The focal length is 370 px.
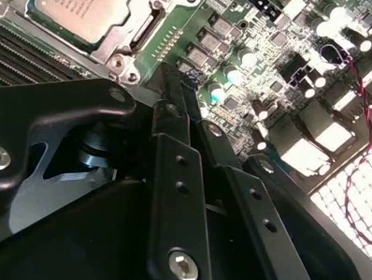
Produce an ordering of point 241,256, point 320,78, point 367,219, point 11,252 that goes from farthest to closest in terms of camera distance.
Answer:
point 320,78
point 367,219
point 241,256
point 11,252

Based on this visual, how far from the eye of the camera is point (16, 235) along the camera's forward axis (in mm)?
64

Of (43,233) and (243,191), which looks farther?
(243,191)

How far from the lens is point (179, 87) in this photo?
13.9 centimetres

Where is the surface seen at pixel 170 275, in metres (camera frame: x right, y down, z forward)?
(-0.003, 0.022, 0.062)

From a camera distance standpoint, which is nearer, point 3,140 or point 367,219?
point 3,140

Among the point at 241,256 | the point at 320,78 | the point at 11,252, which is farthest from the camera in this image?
the point at 320,78

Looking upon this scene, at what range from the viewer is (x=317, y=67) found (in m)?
0.22

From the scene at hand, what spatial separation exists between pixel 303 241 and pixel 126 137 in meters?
0.06

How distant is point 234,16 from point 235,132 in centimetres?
7.4

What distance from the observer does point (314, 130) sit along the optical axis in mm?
215

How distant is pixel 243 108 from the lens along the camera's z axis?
22.9 cm

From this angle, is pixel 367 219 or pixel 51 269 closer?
pixel 51 269

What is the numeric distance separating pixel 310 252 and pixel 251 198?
0.02 metres

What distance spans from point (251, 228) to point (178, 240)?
2.1cm

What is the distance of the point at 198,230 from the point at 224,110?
0.16 meters

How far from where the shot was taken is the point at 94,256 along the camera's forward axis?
6.6cm

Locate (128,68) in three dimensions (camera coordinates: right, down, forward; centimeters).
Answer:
(-3.3, -4.0, 20.7)

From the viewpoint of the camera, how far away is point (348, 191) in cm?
20.0

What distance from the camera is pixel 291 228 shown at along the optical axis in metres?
0.11

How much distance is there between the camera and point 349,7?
200 mm

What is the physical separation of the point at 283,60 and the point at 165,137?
13.8 centimetres

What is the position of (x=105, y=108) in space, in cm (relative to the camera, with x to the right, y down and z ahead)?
(-2.2, -0.9, 10.1)
